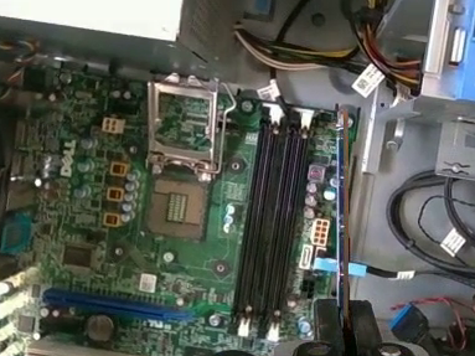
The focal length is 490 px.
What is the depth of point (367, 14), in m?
0.287
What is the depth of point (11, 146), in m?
0.304
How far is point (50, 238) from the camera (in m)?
0.356
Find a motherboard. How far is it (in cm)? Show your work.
Position in the image: (180, 215)
Opposite edges: (30, 230), (327, 262)
Span in pixels = √((327 − 30)² + (262 − 230)²) = 299 px
Real span ≈ 21.8 cm
Distance from the camera = focal length × real span / span in pixels = 490 × 21.8 / 299 = 35.7 cm
